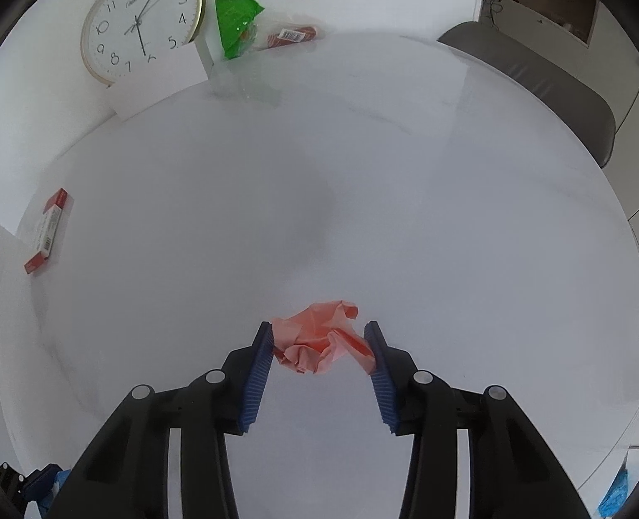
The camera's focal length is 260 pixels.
### Please verify whether the lens is less than 30 cm from the point at (495,339). Yes or no?
yes

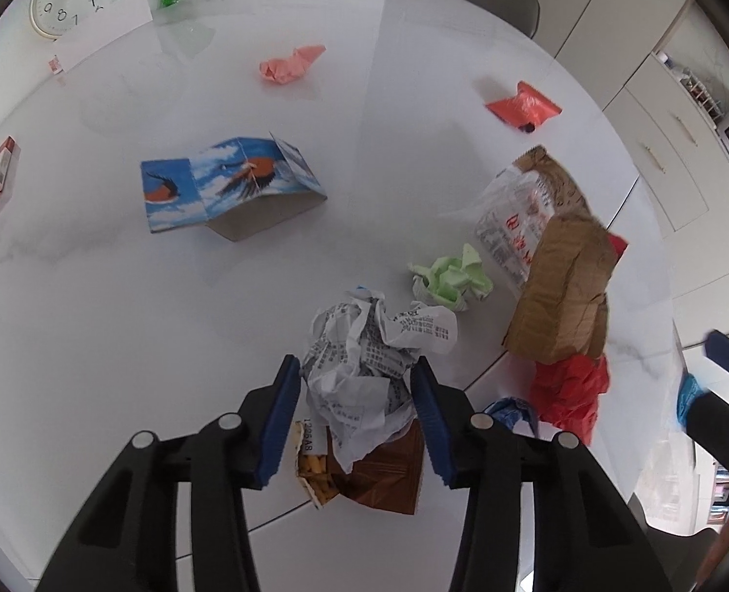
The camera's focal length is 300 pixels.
### Please verify whether the lens is less than 10 cm from the point at (558,181). Yes or no?
no

